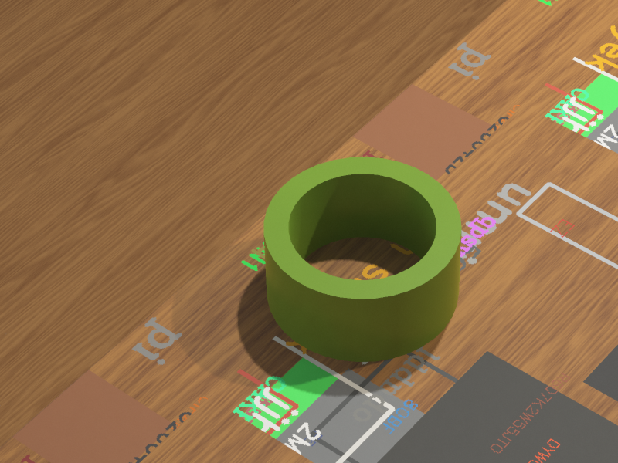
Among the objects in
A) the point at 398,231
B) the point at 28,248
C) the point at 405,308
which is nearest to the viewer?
the point at 405,308

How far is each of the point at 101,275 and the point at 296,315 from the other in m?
1.259

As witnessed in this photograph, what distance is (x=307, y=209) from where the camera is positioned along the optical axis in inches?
46.03

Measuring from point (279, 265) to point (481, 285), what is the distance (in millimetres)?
119

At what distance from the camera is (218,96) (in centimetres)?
256.8

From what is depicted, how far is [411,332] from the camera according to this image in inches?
44.64

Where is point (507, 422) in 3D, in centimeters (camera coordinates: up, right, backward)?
(-9.5, 9.9, -111.2)

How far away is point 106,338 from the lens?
91.07 inches

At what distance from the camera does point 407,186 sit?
45.77 inches

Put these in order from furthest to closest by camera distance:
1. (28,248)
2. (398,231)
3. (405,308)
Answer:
(28,248)
(398,231)
(405,308)

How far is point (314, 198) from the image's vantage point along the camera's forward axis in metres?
1.169

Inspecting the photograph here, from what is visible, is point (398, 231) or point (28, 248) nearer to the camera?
point (398, 231)

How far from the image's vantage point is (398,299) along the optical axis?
43.76 inches

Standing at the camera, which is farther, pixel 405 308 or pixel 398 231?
pixel 398 231

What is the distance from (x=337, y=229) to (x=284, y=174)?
1284 mm

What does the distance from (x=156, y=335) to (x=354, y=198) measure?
12.8cm

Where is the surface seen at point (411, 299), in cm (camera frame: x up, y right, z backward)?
(-3.4, 5.1, -111.5)

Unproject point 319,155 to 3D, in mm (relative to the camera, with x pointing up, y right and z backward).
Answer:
(85, 12, -2496)

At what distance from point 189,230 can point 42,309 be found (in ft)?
0.617

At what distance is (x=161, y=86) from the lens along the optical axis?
258.1 cm

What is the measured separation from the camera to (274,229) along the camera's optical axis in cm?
114.1

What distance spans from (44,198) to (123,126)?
139mm
